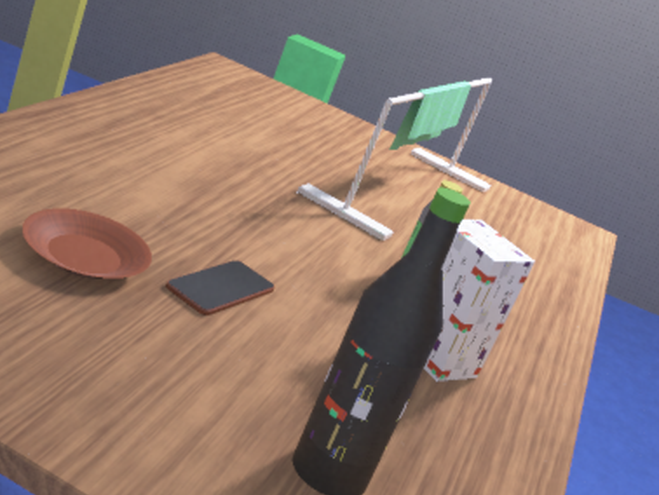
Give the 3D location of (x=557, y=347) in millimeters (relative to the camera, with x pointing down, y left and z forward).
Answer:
(136, -309, 1416)

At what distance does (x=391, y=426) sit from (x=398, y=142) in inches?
30.99

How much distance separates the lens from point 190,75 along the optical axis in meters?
1.911

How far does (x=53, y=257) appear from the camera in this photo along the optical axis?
1.124 metres

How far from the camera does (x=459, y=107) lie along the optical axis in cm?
176.0

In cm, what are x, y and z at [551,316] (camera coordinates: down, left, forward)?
(9.9, -32.2, 150.6)

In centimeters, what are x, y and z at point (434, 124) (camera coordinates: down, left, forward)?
(-20.5, -17.5, 168.6)

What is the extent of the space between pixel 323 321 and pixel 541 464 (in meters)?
0.295

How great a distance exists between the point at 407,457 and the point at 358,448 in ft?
0.459

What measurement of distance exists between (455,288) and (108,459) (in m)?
0.479

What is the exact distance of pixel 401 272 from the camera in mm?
876

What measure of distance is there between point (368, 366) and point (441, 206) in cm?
15.5

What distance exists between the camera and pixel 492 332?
3.991 ft

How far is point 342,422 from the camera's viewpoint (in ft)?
3.000

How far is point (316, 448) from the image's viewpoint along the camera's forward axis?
3.069 feet

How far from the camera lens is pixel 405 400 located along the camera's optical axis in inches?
36.07

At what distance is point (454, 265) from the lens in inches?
46.77
